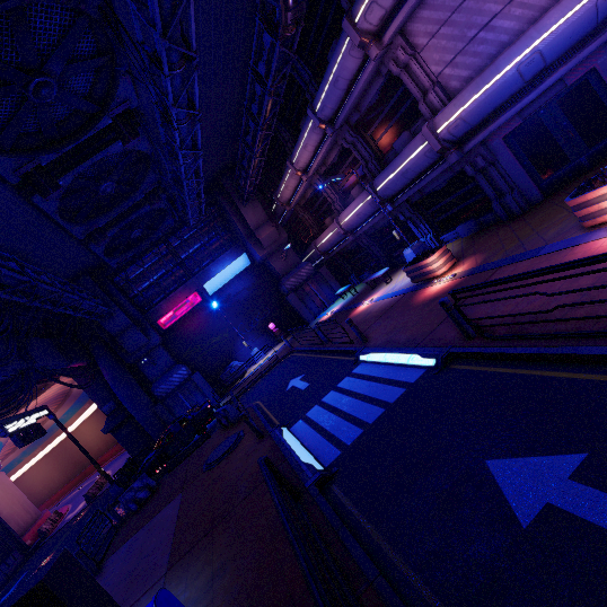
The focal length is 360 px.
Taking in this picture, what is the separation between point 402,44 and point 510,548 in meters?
15.0

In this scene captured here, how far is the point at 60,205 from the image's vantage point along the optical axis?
14.5 metres

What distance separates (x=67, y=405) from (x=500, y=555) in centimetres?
6184

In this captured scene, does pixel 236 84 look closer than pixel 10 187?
No

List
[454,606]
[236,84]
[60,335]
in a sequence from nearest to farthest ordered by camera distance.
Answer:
[454,606] → [236,84] → [60,335]

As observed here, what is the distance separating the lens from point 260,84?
16233 millimetres

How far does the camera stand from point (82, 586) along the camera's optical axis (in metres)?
3.75

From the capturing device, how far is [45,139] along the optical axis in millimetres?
11371

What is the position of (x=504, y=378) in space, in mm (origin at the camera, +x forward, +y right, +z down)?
(6392, 3447, 1318)

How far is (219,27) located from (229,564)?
57.5ft

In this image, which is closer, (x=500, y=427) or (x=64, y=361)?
(x=500, y=427)

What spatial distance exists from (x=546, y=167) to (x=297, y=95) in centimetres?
1293

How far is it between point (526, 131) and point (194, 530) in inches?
642

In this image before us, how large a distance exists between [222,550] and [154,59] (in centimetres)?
1348

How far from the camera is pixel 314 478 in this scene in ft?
23.6

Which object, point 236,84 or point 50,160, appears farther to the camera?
point 236,84

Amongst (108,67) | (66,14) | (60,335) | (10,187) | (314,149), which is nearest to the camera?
(66,14)

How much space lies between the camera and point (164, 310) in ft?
92.7

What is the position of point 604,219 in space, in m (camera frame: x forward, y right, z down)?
(8.45, 6.52, -1.79)

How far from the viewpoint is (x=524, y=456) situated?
4.71m

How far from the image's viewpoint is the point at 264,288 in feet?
104

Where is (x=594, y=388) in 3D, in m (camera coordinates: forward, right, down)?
(4.96, 3.81, 1.14)

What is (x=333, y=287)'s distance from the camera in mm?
29172
